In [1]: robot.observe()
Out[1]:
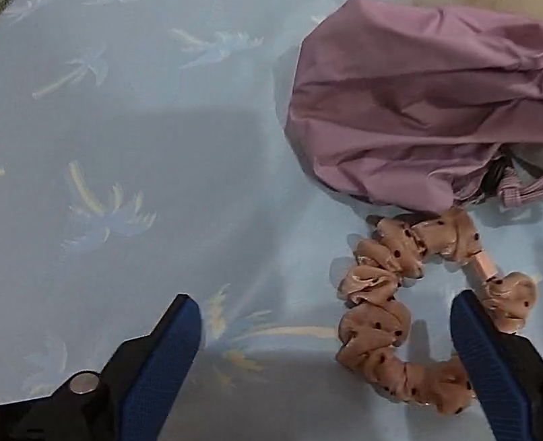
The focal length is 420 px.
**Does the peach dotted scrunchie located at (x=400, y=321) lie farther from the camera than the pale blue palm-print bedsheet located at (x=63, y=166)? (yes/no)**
no

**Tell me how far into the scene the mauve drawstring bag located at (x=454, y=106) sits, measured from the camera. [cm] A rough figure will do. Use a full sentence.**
The camera is separated from the mauve drawstring bag located at (x=454, y=106) by 13 cm.

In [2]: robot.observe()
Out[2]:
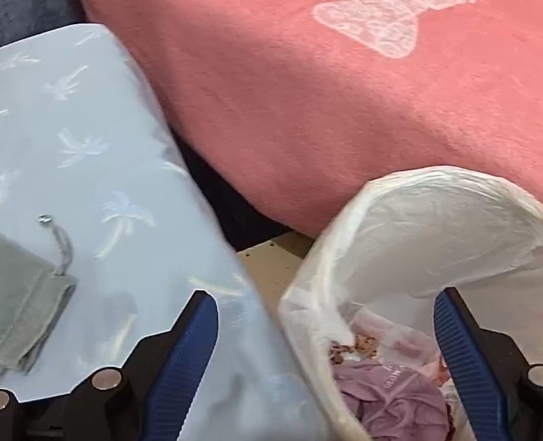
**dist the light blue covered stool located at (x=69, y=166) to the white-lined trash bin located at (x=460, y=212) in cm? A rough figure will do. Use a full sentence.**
The distance separating the light blue covered stool located at (x=69, y=166) and the white-lined trash bin located at (x=460, y=212) is roughly 32 cm.

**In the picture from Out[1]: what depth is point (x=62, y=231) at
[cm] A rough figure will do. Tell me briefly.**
The camera sees point (x=62, y=231) at a depth of 16 cm.

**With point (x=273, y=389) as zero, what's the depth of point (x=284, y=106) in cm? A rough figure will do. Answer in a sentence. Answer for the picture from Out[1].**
The depth of point (x=284, y=106) minus the depth of point (x=273, y=389) comes out to 6 cm.

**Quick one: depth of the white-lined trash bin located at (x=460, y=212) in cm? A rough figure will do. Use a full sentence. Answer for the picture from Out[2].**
The estimated depth of the white-lined trash bin located at (x=460, y=212) from the camera is 33 cm.

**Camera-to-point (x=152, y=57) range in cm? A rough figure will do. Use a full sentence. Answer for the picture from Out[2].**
Seen from the camera, point (x=152, y=57) lies at a depth of 50 cm.

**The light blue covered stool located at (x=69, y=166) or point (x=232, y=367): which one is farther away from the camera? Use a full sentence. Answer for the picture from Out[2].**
Comparing how far the light blue covered stool located at (x=69, y=166) and point (x=232, y=367) are from the camera, the farther is the light blue covered stool located at (x=69, y=166).

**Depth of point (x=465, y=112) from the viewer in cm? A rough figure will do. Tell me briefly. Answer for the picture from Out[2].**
Point (x=465, y=112) lies at roughly 31 cm from the camera.

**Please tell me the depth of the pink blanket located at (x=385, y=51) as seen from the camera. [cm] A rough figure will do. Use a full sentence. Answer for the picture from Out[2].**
The camera sees the pink blanket located at (x=385, y=51) at a depth of 35 cm.

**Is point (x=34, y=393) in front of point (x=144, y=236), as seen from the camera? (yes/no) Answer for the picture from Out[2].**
yes

